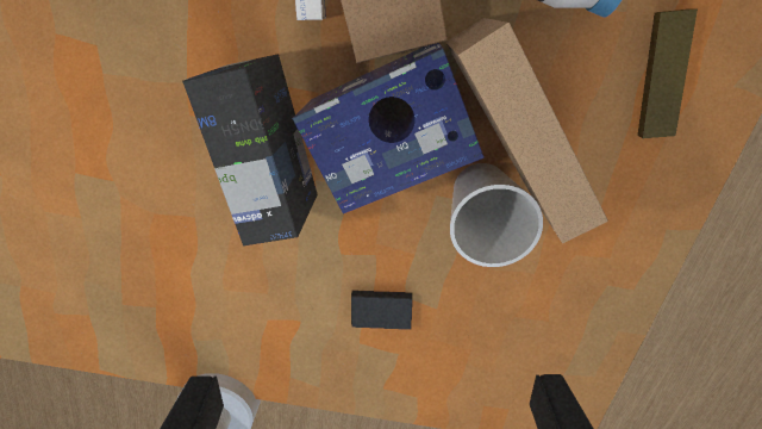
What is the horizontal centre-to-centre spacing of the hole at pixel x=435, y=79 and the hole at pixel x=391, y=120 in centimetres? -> 4.0 cm
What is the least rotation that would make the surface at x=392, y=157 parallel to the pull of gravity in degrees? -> 90 deg
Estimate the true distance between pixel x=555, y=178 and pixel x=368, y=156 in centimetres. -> 12.8 cm
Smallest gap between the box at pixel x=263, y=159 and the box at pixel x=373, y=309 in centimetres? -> 10.7 cm
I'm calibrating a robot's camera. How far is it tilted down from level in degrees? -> 65 deg
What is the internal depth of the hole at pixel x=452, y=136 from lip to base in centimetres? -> 0.6 cm
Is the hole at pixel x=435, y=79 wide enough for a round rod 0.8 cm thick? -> Yes
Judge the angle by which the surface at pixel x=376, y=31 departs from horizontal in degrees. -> 0 deg
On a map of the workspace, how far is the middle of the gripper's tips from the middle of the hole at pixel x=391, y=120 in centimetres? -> 1.2 cm
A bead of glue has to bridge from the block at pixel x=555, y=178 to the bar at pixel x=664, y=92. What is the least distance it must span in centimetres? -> 6.4 cm
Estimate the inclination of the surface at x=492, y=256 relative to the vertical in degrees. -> 8 deg
